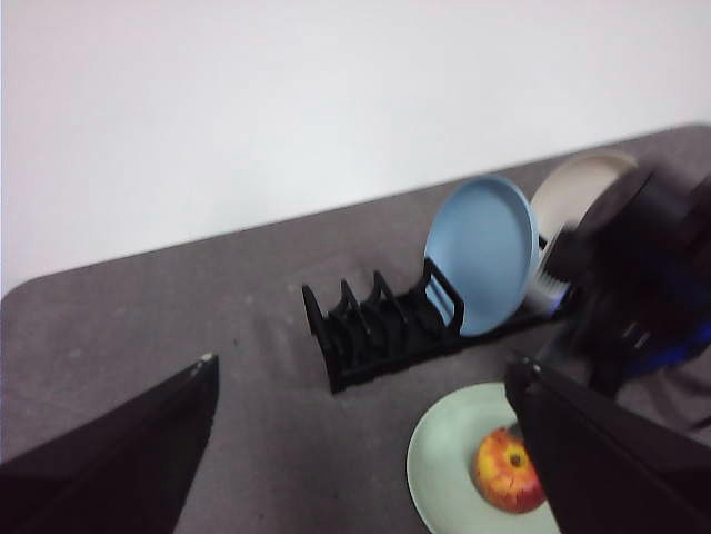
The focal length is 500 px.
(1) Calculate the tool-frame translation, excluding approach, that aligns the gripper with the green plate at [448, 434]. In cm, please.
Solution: The alignment correction needed for the green plate at [448, 434] in the gripper's own frame is 9.0 centimetres right and 28.3 centimetres down.
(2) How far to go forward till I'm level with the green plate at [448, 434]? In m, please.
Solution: Counting only the direction the gripper points, the green plate at [448, 434] is ahead of the jaw tips by 0.327 metres.
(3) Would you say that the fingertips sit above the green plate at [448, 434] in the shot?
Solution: Yes.
